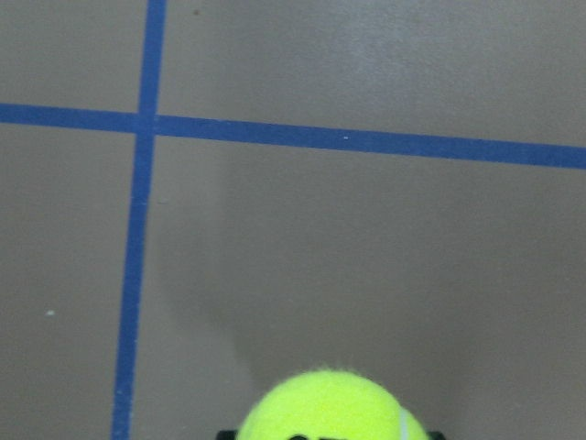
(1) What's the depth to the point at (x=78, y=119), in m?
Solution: 0.241 metres from the camera.
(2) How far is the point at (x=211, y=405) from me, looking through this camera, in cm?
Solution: 23.1 centimetres.
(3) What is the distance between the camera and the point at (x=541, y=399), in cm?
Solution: Estimated at 21.2 centimetres.
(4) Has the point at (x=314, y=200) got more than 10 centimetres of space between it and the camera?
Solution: yes
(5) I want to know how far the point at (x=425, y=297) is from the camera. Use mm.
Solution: It's 219 millimetres away.
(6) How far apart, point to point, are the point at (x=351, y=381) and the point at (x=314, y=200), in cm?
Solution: approx 10.6 centimetres
